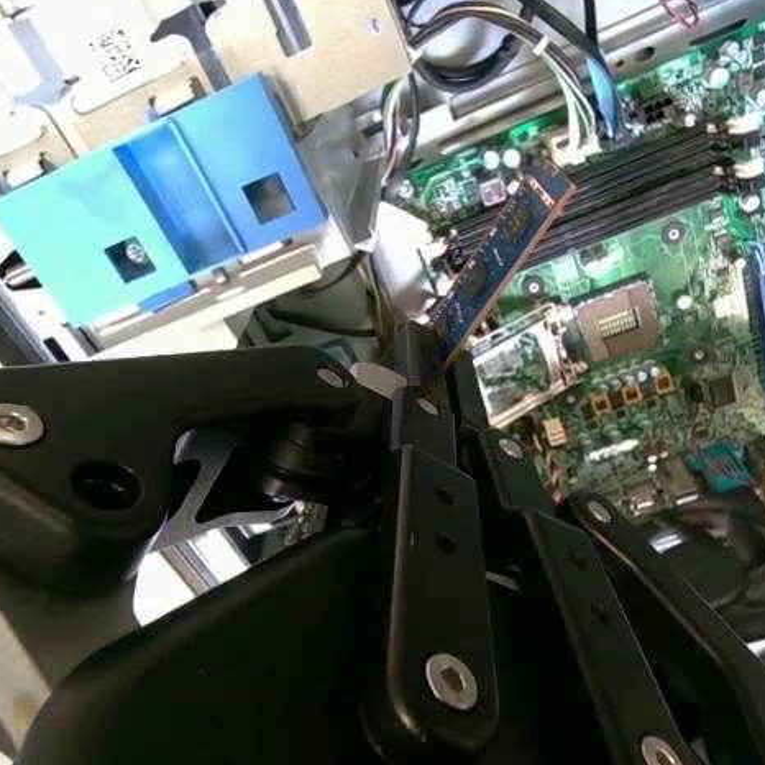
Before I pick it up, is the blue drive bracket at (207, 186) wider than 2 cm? yes
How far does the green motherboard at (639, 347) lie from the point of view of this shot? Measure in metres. I'd say 0.360 m.
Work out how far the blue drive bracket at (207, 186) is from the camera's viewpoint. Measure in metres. The camera is 0.165 m from the blue drive bracket at (207, 186).
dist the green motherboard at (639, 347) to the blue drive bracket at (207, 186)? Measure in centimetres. Somewhere around 26.7 cm.
